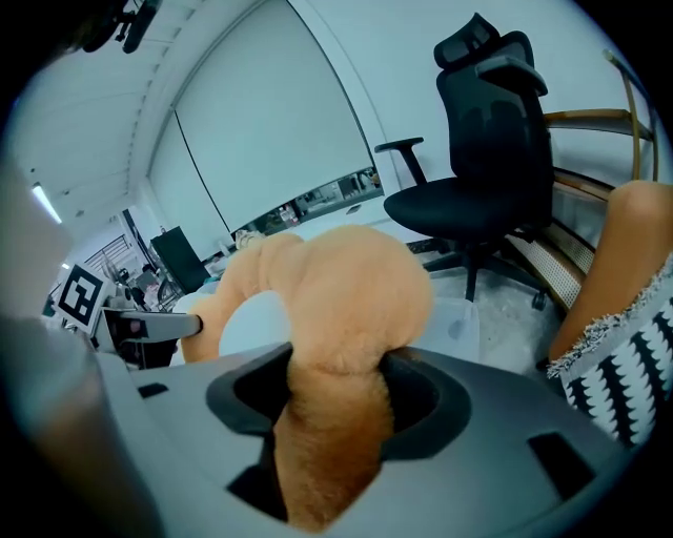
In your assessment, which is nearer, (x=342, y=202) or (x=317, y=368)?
(x=317, y=368)

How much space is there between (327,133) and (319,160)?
0.187 metres

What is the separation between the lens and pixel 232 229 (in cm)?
162.4

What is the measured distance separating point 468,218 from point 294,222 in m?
1.299

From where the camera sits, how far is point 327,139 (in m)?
0.886

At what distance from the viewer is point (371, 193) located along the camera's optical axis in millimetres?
1115

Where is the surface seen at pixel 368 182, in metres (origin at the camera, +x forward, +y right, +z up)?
(1.088, 0.253, 0.633)

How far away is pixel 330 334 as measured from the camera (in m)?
0.081

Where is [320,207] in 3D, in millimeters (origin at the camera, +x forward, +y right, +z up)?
(1358, -128, 531)

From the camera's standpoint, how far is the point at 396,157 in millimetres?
698

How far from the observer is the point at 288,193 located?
1.196 m

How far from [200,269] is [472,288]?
2.346 m

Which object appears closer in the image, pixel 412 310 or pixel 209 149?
pixel 412 310

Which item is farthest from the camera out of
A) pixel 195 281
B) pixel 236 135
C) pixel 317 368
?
pixel 195 281

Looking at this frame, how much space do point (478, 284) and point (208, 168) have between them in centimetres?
235.4

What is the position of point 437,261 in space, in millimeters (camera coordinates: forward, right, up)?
(638, 463, 27)

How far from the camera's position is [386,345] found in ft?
0.273

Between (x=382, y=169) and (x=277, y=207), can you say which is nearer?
(x=382, y=169)

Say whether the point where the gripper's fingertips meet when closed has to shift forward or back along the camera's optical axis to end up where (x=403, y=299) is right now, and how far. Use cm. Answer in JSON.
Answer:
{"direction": "back", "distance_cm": 2.1}

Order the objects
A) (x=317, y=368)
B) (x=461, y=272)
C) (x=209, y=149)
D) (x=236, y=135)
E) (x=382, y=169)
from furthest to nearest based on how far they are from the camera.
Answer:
(x=209, y=149) > (x=236, y=135) > (x=382, y=169) > (x=461, y=272) > (x=317, y=368)

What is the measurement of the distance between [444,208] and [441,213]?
0.031 m

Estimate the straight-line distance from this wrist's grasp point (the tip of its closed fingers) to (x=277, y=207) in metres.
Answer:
1.417

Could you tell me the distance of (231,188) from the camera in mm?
1314

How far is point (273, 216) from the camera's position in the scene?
1.517 meters

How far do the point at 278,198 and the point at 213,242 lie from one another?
1348 millimetres

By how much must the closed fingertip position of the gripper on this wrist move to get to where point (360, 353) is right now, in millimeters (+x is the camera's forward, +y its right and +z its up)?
(-27, 21, 6)

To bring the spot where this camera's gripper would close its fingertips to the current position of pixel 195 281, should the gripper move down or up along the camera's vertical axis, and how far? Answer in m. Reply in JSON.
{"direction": "down", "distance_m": 0.107}
